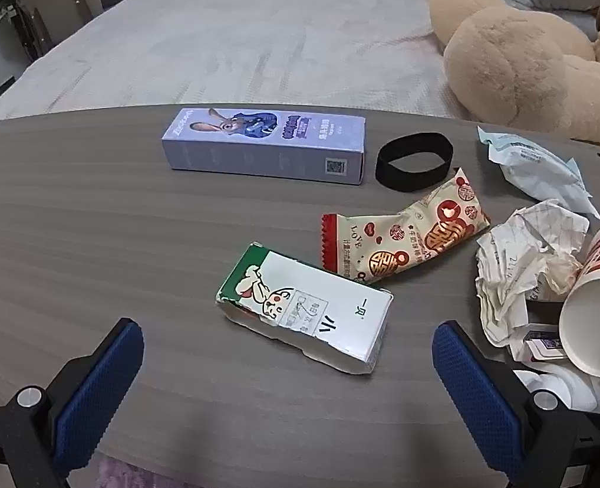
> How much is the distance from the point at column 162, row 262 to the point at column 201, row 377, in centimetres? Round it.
About 8 centimetres
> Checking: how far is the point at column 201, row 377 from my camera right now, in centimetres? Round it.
About 18 centimetres
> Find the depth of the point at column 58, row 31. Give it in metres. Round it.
About 1.06 metres
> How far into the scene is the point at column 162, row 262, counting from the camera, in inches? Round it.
About 9 inches
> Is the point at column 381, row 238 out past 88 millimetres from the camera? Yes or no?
Yes
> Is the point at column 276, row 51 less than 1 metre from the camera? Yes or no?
Yes
